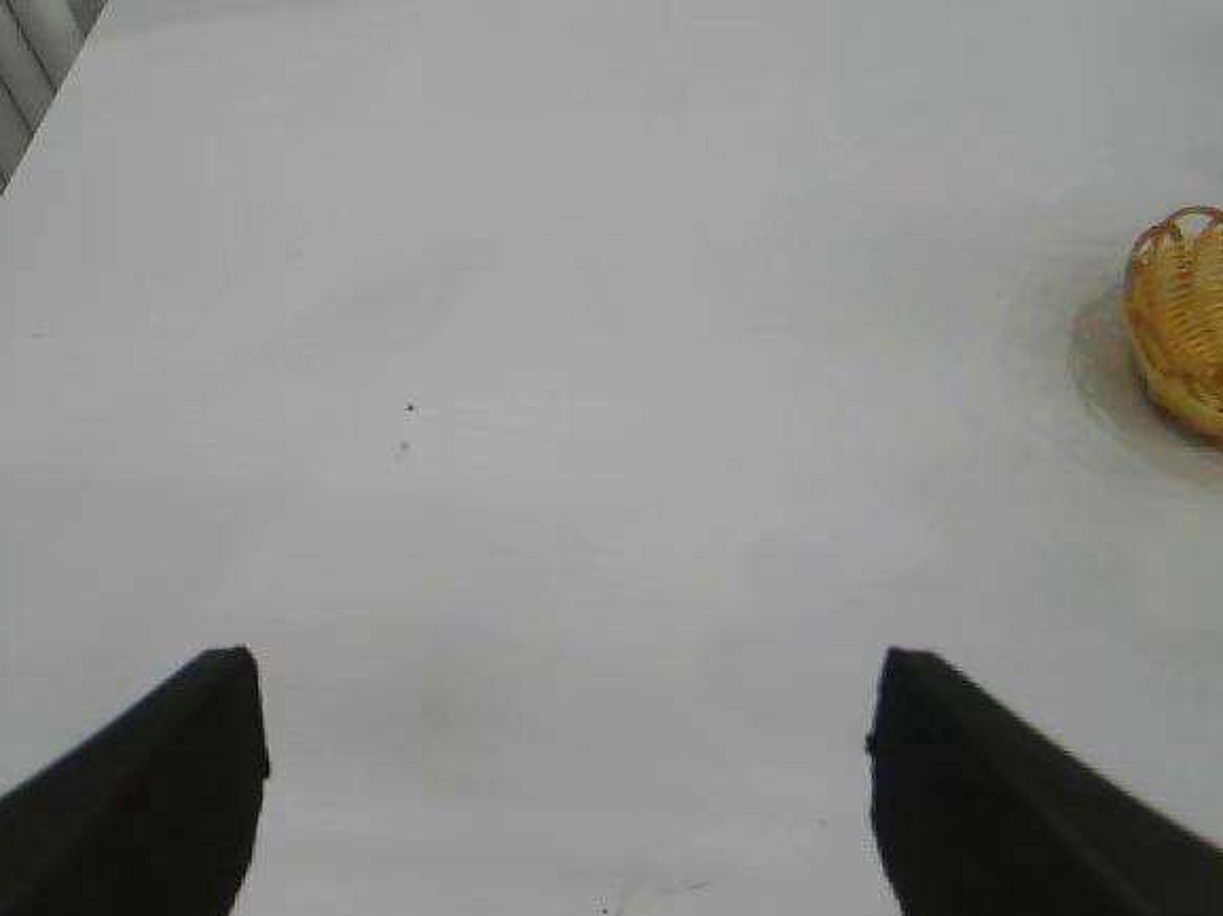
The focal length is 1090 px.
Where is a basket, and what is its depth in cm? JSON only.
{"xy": [1190, 318], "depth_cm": 41.2}
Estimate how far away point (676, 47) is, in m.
0.56
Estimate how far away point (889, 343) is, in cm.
44.4
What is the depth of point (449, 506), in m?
0.39
